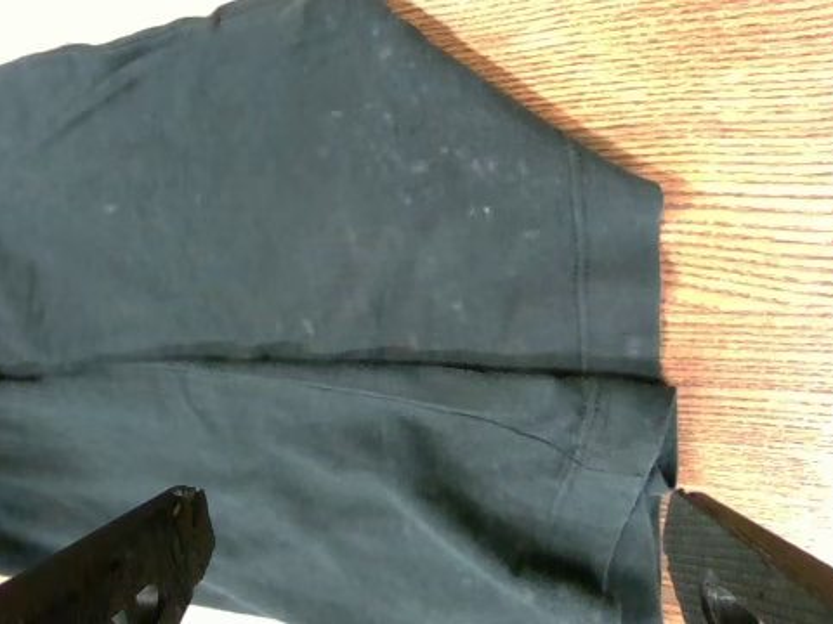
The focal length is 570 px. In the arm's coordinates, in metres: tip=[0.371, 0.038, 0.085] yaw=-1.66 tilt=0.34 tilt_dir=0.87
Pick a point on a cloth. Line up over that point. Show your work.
Cloth: at (275, 274)
Going straight down, the gripper lands at: (523, 348)
Error right in the image ≈ -0.093 m
Error up in the image ≈ 0.020 m
Image right, in the arm's axes = (cos(yaw), sin(yaw)) = (cos(-1.66), sin(-1.66)) = (-0.089, -0.996)
Image up, in the arm's axes = (-sin(yaw), cos(yaw)) = (0.996, -0.089)
Move = error right · image right + error up · image up = -0.093 · (-0.089, -0.996) + 0.020 · (0.996, -0.089) = (0.028, 0.091) m
New position = tip + move = (0.371, 0.038) + (0.028, 0.091) = (0.399, 0.129) m
Distance to move = √(0.028² + 0.091²) = 0.095 m
Lined up to begin with (within 0.02 m)? 0.095 ≥ 0.02, so no
